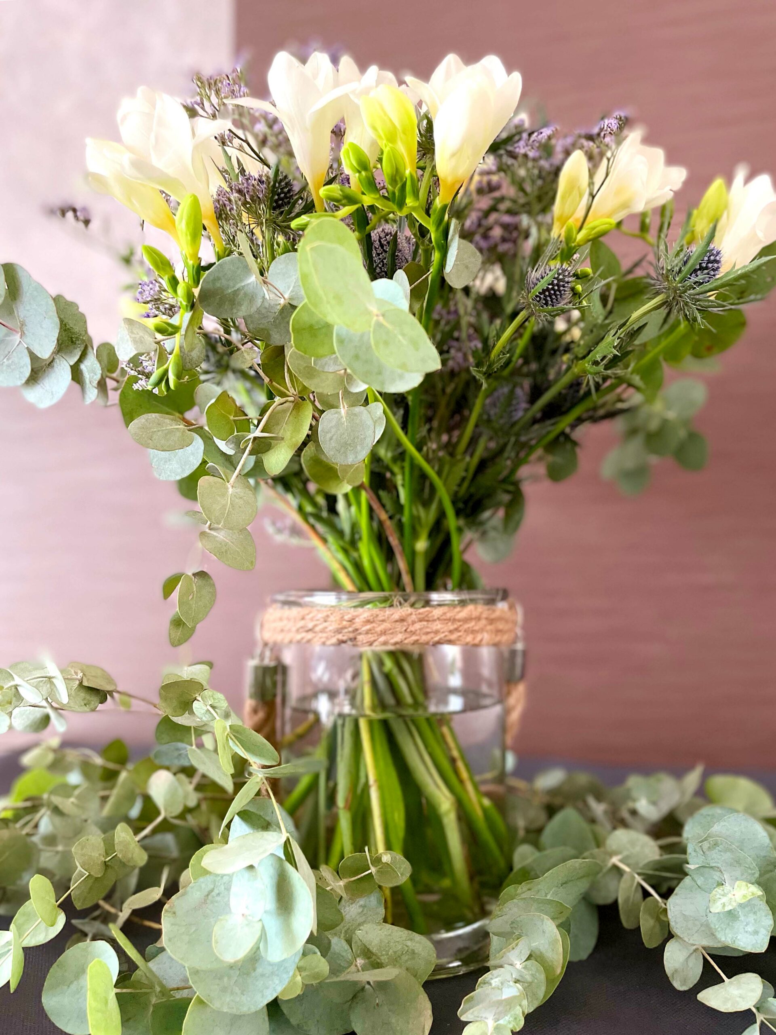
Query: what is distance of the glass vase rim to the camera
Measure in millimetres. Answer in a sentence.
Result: It's about 452 millimetres away.
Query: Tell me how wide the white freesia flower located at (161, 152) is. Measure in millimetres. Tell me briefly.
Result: roughly 49 millimetres
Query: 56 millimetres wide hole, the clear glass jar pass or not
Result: no
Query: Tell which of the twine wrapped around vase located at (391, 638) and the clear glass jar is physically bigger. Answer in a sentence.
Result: my pick is the clear glass jar
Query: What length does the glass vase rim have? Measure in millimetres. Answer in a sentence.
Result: It's 101 millimetres long.
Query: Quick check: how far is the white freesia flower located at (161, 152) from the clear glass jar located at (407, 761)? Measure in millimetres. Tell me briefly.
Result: Approximately 265 millimetres.
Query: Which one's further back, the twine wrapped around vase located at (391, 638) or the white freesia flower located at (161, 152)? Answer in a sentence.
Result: I'd go with the twine wrapped around vase.
